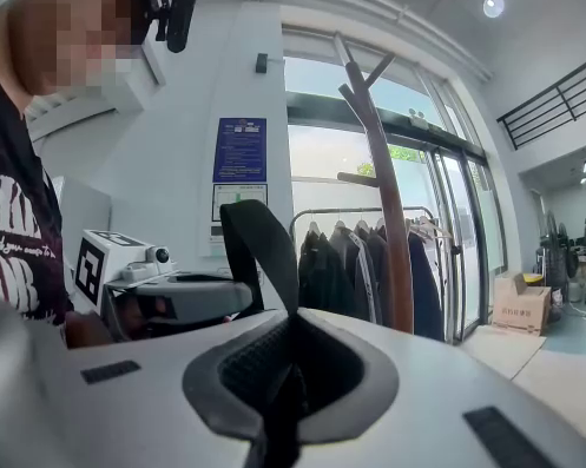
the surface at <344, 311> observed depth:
66.7 cm
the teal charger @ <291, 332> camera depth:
not in this picture
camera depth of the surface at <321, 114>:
140.3 cm
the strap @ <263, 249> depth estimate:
10.7 cm
